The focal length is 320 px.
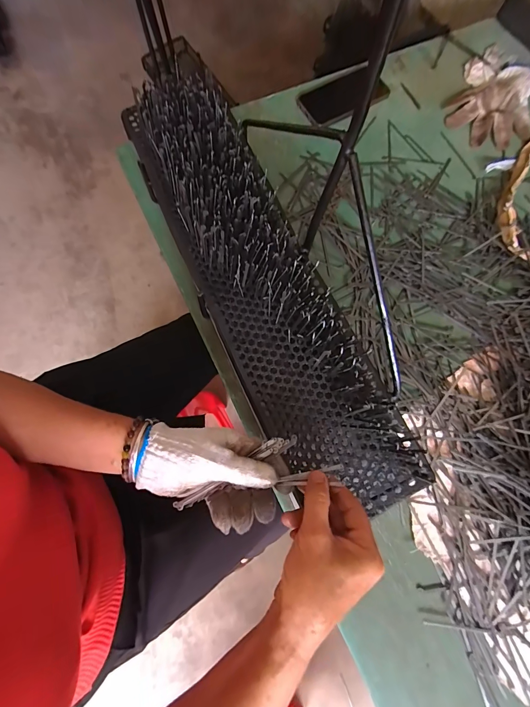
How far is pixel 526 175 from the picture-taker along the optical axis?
55.0 cm

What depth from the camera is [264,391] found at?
0.357 metres

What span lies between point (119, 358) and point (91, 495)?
23.5cm

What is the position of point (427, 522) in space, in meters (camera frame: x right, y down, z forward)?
(0.208, 0.216, 0.403)

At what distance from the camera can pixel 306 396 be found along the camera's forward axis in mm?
358

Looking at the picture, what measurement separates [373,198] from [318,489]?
0.472 metres

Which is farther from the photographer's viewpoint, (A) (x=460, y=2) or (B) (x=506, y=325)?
(A) (x=460, y=2)

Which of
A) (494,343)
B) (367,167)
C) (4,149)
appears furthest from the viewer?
(4,149)

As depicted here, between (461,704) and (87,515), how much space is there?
474mm

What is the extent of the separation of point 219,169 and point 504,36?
73.5cm

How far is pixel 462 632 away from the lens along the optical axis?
1.222 ft

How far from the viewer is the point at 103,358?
517 mm

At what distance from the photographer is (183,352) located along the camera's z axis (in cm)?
56.1

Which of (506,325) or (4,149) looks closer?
(506,325)

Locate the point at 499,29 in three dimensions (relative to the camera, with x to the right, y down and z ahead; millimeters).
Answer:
(479, -661, 644)

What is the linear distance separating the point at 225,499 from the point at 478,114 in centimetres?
77.7

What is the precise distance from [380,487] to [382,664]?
0.722 feet

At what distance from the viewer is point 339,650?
874mm

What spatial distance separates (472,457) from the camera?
42.1 cm

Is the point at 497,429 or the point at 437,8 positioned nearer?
the point at 497,429

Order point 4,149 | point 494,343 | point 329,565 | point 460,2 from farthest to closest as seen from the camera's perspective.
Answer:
point 4,149
point 460,2
point 494,343
point 329,565

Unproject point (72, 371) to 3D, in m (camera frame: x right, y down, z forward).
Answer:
(-0.302, 0.028, 0.495)

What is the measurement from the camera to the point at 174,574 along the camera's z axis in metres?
0.411
